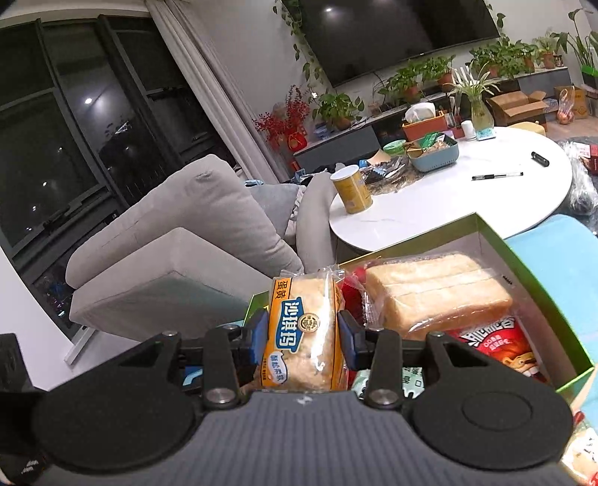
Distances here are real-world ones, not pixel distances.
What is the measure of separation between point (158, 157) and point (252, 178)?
0.82 meters

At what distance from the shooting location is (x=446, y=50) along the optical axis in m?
1.61

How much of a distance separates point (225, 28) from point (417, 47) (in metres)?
1.64

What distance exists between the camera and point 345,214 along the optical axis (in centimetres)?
80.3

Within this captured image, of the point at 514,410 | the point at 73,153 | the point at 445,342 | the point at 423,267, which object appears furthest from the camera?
the point at 73,153

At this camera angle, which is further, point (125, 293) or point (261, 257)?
point (261, 257)

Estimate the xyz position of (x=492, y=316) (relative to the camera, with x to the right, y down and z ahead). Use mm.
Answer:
(147, 55, 168)

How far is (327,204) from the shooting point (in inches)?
33.74

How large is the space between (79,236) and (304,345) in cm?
128.2

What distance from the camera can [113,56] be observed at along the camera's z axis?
124.8cm

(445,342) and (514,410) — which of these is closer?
(514,410)

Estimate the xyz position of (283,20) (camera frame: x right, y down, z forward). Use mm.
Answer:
(-134, -1853, 1755)

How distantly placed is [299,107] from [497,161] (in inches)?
71.51

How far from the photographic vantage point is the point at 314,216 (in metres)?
0.76

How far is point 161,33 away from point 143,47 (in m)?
0.24

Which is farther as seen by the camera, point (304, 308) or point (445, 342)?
point (304, 308)

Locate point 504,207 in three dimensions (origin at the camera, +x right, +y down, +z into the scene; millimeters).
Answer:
(428, -76, 459)

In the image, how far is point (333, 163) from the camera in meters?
2.19

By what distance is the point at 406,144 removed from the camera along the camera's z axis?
2.741ft

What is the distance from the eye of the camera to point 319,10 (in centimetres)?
165.2

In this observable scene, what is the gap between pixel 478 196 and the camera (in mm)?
536

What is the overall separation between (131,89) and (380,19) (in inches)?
75.73

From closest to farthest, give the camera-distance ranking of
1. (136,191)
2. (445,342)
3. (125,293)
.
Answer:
(445,342) → (125,293) → (136,191)
